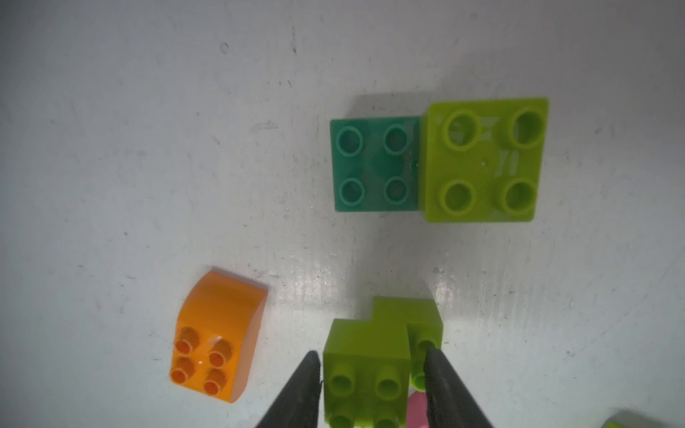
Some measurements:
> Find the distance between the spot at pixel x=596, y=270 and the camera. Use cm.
11.0 cm.
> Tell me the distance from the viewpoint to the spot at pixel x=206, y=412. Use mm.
The spot at pixel x=206, y=412 sits about 146 mm away.
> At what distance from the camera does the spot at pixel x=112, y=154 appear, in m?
The camera is 0.112 m from the spot at pixel x=112, y=154.
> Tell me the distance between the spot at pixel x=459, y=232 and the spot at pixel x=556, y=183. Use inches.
About 1.7 in.
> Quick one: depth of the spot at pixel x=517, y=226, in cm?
That's 10.8 cm.
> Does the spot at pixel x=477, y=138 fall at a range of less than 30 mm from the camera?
no
